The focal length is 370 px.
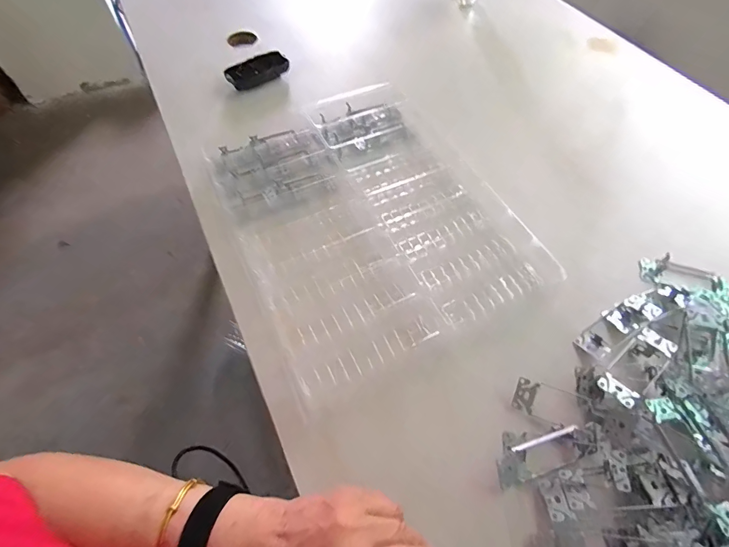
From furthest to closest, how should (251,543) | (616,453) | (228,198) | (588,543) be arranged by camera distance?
1. (228,198)
2. (616,453)
3. (588,543)
4. (251,543)

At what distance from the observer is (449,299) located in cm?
44.7

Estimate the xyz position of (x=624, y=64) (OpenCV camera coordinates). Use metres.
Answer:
(0.500, -0.402, 0.720)

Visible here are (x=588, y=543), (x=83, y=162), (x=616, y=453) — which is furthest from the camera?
(x=83, y=162)

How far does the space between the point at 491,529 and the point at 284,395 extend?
0.232m

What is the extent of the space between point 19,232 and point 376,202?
61.25 inches

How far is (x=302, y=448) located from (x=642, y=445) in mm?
328

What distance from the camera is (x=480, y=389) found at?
39.8 centimetres

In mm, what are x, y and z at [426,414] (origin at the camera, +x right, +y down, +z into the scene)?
(66, 149, 397)

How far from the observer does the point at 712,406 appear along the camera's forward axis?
1.225 ft

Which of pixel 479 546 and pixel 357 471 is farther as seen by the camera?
pixel 357 471

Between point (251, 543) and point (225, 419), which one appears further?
point (225, 419)

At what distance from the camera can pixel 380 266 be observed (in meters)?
0.471

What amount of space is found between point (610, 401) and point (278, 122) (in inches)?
23.99

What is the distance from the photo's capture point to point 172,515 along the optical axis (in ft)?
0.955

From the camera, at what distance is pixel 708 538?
0.311 meters

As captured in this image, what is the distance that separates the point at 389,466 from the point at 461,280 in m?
0.225

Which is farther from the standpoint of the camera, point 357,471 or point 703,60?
point 703,60

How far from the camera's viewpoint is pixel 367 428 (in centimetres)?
39.5

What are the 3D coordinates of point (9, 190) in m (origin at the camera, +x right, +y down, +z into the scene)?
(-1.363, -0.319, 1.437)

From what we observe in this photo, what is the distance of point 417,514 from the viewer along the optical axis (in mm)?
359

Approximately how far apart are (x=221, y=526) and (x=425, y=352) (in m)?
0.246

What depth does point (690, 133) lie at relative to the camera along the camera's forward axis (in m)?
0.652
